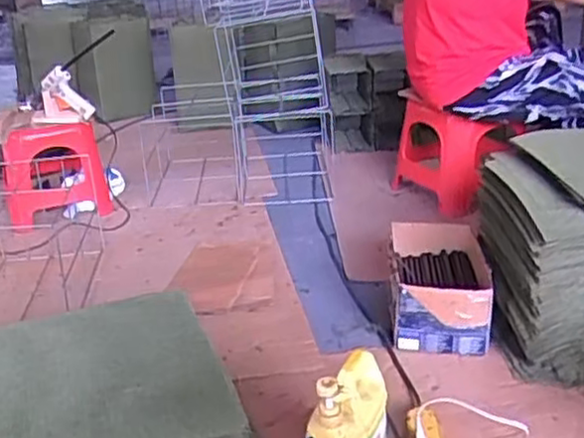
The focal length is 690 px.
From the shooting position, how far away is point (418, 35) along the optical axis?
1.757m

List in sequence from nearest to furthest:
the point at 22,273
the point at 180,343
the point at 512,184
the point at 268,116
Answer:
1. the point at 180,343
2. the point at 512,184
3. the point at 22,273
4. the point at 268,116

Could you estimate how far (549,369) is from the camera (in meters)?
1.248

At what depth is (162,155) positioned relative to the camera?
2.250 m

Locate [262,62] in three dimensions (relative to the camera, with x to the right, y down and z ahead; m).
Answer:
(-0.097, -0.519, 2.274)

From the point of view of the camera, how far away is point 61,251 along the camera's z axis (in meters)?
1.704

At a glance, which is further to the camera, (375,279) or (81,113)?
(81,113)

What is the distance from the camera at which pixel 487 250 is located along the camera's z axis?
144.8cm

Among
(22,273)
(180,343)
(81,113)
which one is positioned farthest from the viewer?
(81,113)

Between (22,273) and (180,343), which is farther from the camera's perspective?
(22,273)

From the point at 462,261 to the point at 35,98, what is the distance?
118.1 centimetres

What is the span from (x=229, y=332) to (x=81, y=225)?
0.627 meters

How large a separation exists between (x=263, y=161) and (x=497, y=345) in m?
1.085

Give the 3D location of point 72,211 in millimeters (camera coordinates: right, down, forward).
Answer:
(-605, -21, 1861)

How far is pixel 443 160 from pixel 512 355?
2.674 feet

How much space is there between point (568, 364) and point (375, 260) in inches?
20.03

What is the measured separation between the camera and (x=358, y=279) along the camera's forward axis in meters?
1.582

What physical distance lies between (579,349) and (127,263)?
3.270ft

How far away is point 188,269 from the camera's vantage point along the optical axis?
160.9 cm

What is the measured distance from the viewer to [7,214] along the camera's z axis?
1.782 m

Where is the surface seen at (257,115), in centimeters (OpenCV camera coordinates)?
(-11.1, -33.5, 223.6)

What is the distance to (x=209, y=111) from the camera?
7.326 ft

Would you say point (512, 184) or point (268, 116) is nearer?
point (512, 184)
